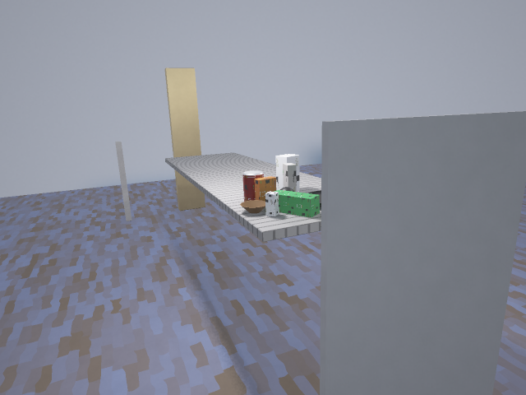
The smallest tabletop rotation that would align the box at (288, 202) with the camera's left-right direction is 36°.
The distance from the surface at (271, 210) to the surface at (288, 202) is 6.0 cm.
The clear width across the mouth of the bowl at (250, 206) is 8.6 cm.
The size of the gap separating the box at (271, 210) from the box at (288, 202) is 1.3 cm.
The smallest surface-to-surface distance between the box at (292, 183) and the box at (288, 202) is 11.2 cm.
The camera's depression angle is 14°.
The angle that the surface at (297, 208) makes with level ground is 90°.
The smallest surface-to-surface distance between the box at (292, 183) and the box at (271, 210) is 18.9 cm.
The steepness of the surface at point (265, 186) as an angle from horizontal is 90°.
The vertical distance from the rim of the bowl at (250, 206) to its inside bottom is 2.2 cm.
